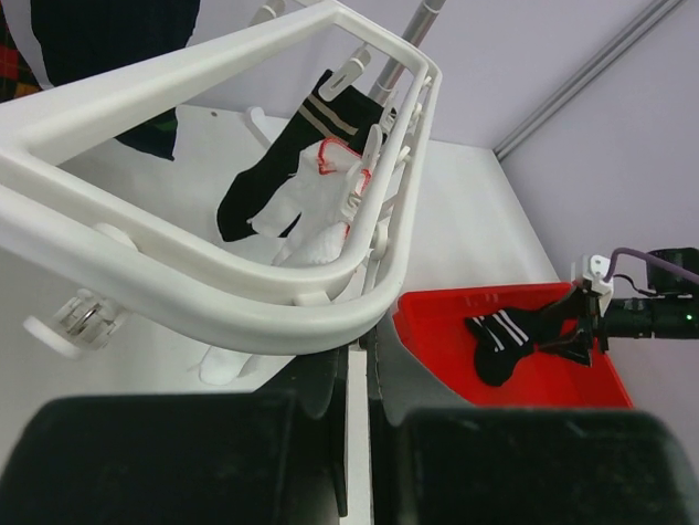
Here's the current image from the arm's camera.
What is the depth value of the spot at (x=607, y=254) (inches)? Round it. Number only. 35
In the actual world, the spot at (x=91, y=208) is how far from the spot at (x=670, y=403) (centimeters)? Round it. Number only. 97
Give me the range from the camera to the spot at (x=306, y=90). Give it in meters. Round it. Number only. 0.75
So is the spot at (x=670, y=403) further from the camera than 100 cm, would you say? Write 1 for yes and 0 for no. 0
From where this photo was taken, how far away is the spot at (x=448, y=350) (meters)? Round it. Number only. 0.70
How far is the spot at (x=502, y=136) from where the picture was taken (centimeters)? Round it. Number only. 106
